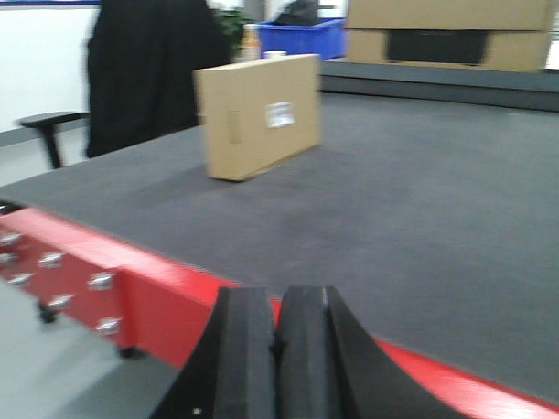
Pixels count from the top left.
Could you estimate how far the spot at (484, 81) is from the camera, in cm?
99.0 cm

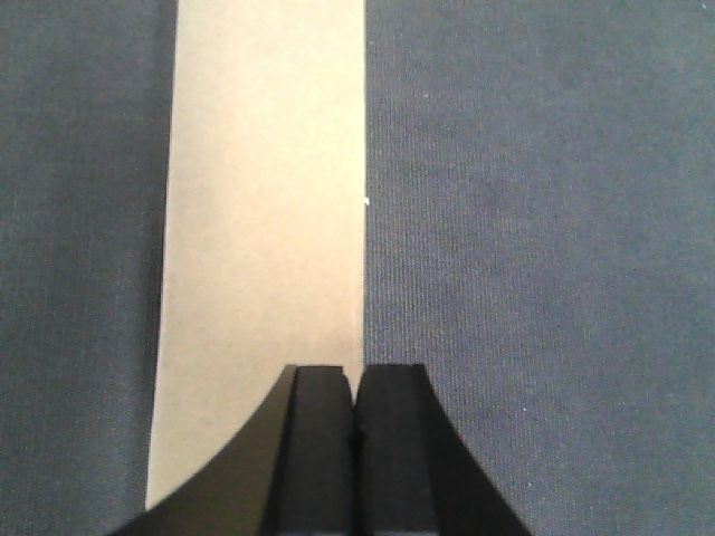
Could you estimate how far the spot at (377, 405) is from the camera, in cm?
9.4 cm

